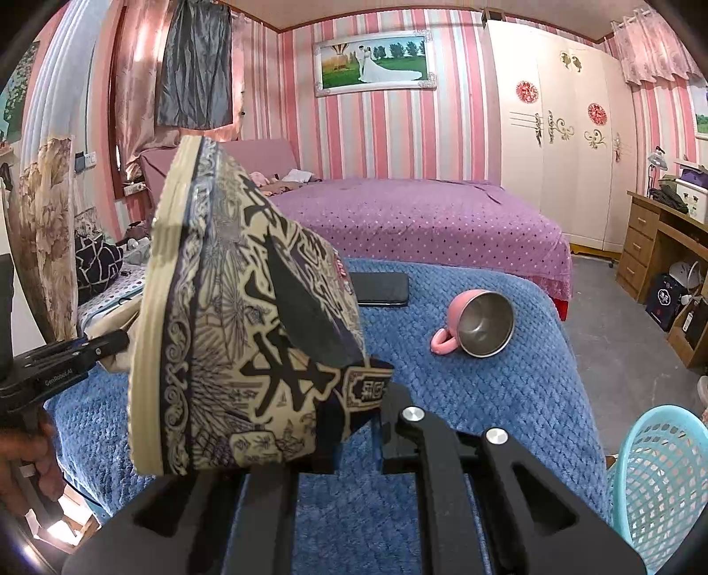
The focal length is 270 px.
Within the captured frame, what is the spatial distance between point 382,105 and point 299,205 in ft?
6.243

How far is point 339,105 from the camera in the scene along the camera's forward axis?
8.173 ft

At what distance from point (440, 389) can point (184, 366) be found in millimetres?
265

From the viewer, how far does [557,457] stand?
0.520 ft

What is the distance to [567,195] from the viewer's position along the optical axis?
173.2 centimetres

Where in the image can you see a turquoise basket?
(659,482)

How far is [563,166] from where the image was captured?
64.49 inches

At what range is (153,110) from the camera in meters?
1.110

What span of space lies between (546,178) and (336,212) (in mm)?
1907

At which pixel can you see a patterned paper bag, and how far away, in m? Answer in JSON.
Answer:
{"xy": [239, 319], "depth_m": 0.057}

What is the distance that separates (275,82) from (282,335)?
11.447 ft

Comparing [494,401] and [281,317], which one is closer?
[281,317]

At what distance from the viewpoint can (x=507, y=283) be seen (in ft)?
1.378

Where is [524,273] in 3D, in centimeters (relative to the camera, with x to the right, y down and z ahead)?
(65.2, -6.8, 90.6)

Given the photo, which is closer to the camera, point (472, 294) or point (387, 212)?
point (472, 294)

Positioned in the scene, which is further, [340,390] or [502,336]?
[502,336]

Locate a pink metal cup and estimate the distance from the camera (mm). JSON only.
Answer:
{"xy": [478, 322], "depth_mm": 330}

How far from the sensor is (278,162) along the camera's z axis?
260.0cm

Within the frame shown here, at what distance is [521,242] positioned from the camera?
2.849ft

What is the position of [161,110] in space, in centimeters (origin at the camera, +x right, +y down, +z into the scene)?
(-127.8, -119.2, 115.2)
